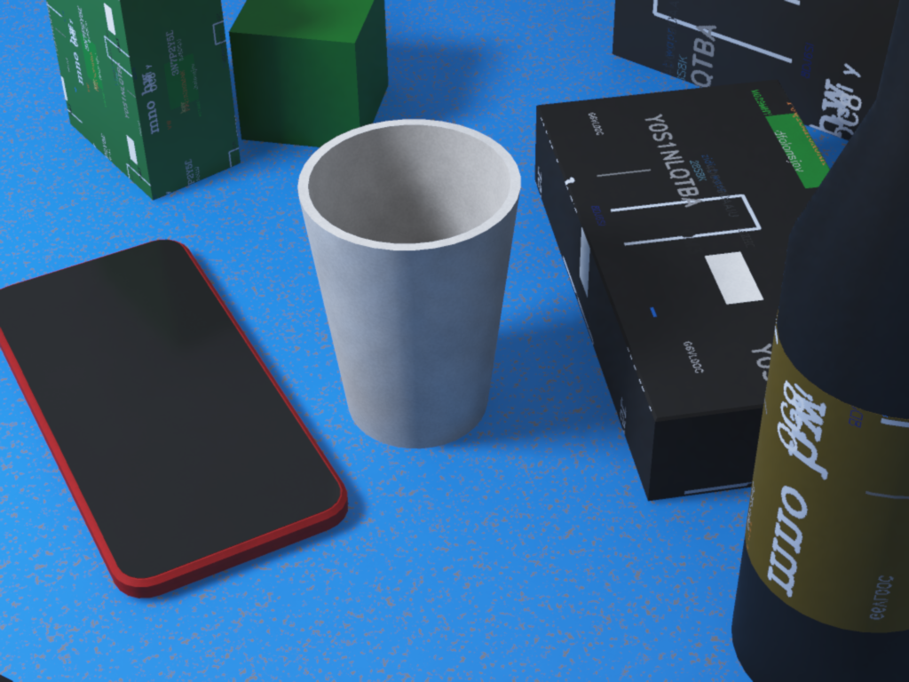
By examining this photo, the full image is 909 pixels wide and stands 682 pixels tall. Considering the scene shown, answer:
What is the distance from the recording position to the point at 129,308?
57.7cm

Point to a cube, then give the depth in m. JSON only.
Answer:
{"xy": [308, 68], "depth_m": 0.640}

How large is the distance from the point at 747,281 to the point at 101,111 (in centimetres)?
26.1

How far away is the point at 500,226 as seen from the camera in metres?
0.481

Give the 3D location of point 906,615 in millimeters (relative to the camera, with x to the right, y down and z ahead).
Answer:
(114, 70, 423)

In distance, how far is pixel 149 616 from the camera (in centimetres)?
48.5

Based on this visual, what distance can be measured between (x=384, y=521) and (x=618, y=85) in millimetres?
259

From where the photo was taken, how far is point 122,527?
1.642 feet

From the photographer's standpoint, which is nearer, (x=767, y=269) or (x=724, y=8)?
(x=767, y=269)

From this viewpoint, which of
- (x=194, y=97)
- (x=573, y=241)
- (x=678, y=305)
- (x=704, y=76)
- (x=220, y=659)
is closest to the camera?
(x=220, y=659)

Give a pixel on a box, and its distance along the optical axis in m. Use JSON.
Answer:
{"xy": [680, 261], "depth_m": 0.549}

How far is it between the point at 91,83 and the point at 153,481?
193 millimetres

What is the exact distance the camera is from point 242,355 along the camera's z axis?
558 mm

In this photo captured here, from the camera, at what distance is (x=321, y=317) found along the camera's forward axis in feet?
1.919

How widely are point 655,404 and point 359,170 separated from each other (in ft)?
0.384

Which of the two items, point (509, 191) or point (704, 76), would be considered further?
point (704, 76)

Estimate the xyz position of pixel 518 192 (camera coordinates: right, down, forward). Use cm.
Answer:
(1.9, -4.4, 49.0)

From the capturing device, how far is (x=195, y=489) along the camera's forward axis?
0.512 meters

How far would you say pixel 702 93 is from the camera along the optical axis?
62.4 centimetres
